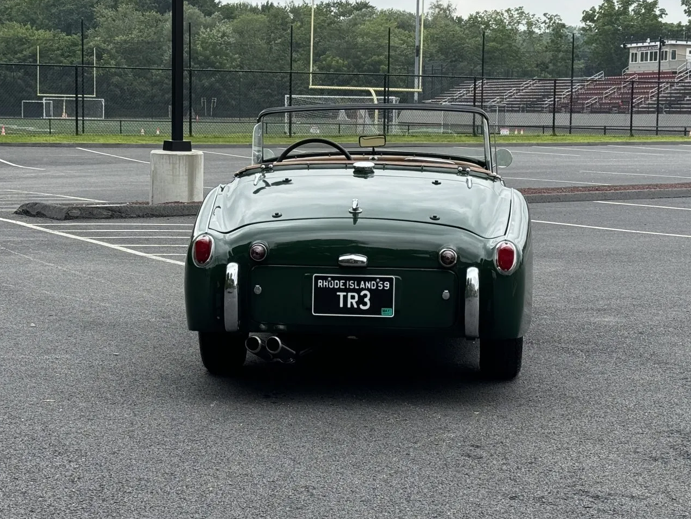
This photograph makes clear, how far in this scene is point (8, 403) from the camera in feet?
17.7

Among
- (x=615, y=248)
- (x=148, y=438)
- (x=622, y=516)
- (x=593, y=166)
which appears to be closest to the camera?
(x=622, y=516)

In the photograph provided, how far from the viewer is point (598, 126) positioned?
7379cm

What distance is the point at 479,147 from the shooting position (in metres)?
7.23

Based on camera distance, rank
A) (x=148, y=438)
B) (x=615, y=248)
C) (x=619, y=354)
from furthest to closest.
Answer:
(x=615, y=248) → (x=619, y=354) → (x=148, y=438)

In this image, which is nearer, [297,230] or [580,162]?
[297,230]

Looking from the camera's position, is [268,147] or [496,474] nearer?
[496,474]

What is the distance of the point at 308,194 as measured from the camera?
599 centimetres

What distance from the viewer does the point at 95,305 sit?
320 inches

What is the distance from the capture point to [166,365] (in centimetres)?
629

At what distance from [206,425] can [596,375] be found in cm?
215

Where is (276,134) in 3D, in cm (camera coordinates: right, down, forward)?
(-51, -92, 886)

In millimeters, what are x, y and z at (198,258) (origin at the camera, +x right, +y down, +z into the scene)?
(-692, -5, 5664)

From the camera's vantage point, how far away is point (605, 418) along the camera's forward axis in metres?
5.31

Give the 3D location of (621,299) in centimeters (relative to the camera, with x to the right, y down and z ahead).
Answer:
(194, 28, 854)

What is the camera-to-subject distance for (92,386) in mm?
5774

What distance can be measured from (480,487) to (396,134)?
16.1ft

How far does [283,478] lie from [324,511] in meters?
0.41

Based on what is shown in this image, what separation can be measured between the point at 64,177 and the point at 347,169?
16.0 m

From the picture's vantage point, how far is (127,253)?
35.9 ft

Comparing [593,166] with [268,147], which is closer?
[268,147]

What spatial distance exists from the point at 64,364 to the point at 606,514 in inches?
127

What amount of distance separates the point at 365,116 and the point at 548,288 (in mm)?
1945
